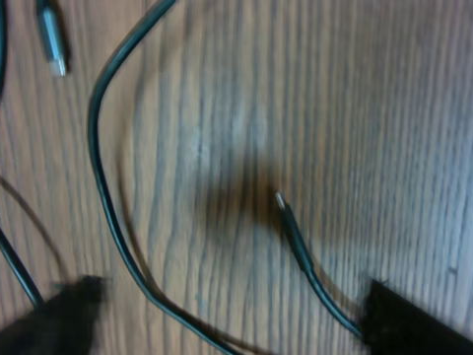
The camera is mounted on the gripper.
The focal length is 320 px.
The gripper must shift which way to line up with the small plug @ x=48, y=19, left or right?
left

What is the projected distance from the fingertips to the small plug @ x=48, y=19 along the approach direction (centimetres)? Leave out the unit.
9.1

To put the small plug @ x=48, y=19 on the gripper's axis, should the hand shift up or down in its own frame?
up

